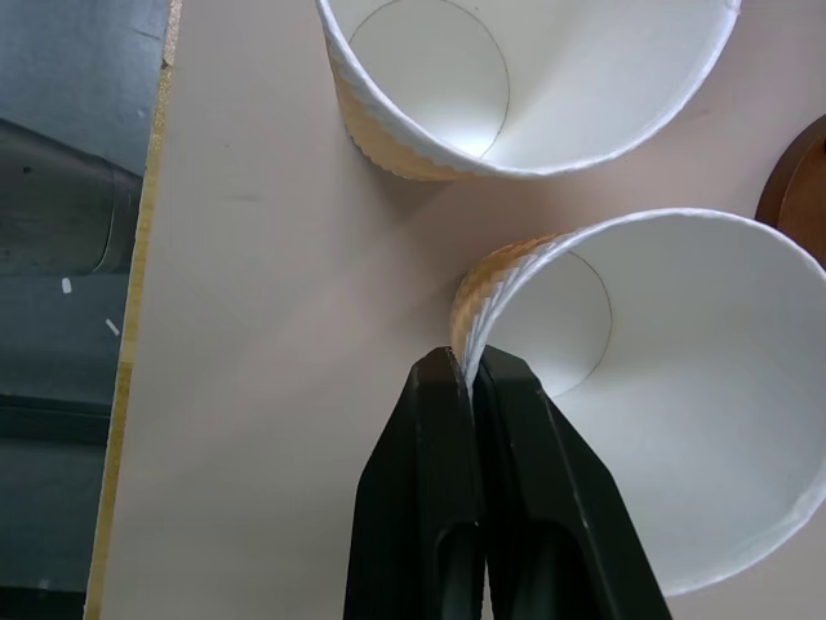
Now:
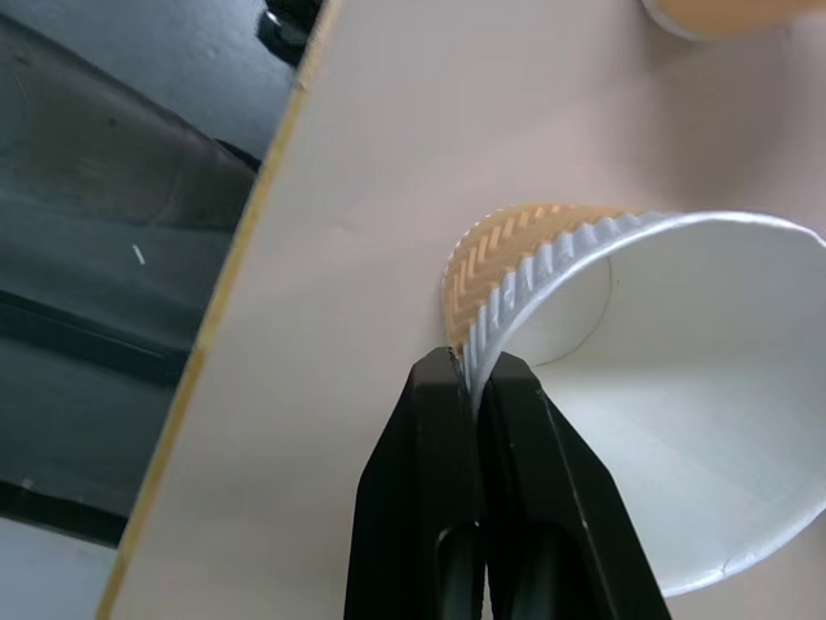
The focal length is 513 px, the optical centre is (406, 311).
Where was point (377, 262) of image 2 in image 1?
[294, 230]
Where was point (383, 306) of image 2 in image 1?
[311, 275]
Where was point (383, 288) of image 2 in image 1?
[307, 256]
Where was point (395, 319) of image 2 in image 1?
[327, 286]
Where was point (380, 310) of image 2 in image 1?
[308, 280]
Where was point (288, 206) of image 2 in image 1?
[187, 188]
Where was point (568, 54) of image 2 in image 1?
out of view
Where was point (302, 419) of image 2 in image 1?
[252, 413]
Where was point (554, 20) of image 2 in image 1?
out of view
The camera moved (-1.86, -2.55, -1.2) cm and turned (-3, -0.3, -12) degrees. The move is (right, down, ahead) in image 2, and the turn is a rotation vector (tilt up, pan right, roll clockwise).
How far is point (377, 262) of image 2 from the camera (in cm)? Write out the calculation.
Same point in image 1: (294, 230)
Lens distortion: small
Without the rotation = (294, 230) rotated by (3, 0.3, 12) degrees = (318, 181)
Parallax in y = 181 - 262 = -81 px
Pixels from centre = 181 - 311 = -130 px
Depth = (focal length × move down - pixels from centre × move ahead) / parallax = (513 × (-2.55) - (-130) × (-1.2)) / (-81) = (-1308.15 - 156) / (-81) = -1464.15 / (-81) = 18.1 cm
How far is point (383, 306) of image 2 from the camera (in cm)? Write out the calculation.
Same point in image 1: (311, 275)
Lens distortion: small
Without the rotation = (311, 275) rotated by (3, 0.3, 12) degrees = (326, 229)
Parallax in y = 229 - 306 = -77 px
Pixels from centre = 229 - 311 = -82 px
Depth = (focal length × move down - pixels from centre × move ahead) / parallax = (513 × (-2.55) - (-82) × (-1.2)) / (-77) = (-1308.15 - 98.4) / (-77) = -1406.55 / (-77) = 18.3 cm
